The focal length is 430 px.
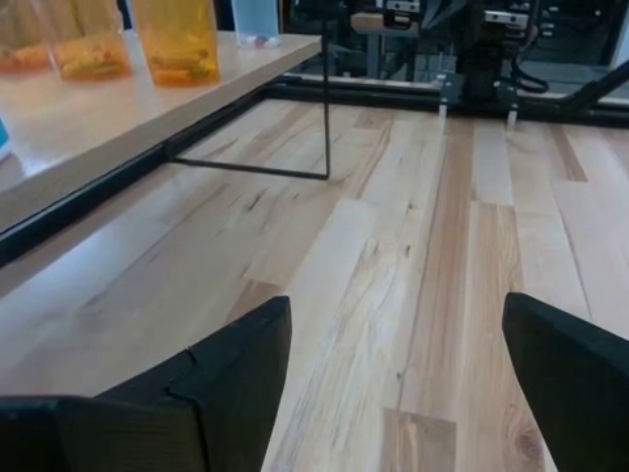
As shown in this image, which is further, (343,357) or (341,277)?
(341,277)

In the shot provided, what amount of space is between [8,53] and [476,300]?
35.0cm

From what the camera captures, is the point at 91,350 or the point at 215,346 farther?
the point at 91,350

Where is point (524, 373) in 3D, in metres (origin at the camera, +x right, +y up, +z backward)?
(0.047, -0.031, -0.090)

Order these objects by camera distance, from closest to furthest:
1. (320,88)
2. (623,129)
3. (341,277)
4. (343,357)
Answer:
(343,357) < (341,277) < (623,129) < (320,88)

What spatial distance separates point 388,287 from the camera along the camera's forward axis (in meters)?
0.319

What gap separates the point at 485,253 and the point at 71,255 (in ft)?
1.147

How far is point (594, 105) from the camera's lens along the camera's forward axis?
633mm

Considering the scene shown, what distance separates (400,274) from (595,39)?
3426 millimetres

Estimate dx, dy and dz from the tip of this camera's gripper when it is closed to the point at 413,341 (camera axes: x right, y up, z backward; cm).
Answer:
(4.4, -4.9, -16.5)

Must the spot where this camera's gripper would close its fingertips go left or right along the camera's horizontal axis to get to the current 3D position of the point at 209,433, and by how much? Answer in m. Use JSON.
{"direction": "left", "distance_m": 0.037}

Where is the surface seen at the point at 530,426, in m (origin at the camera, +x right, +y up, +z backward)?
(0.117, -0.103, -0.216)

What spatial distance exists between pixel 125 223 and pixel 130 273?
85 millimetres

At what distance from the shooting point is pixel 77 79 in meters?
0.263

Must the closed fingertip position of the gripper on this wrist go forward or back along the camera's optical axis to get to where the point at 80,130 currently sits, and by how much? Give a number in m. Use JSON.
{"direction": "forward", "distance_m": 0.080}

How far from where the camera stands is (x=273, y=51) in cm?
34.7

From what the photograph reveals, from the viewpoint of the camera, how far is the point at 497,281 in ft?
1.043

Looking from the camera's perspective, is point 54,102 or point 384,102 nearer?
point 54,102

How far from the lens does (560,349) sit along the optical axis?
75 mm

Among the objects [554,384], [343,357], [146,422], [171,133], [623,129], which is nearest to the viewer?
[146,422]

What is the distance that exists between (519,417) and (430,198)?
255mm

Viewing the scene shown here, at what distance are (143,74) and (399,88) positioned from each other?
0.555 meters

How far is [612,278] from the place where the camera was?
0.313 metres

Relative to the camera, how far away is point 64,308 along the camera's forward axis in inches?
12.57

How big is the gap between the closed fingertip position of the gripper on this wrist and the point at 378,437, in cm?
14.0

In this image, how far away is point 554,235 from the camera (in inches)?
14.45

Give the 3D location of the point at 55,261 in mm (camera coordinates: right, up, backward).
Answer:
(-211, -21, -370)
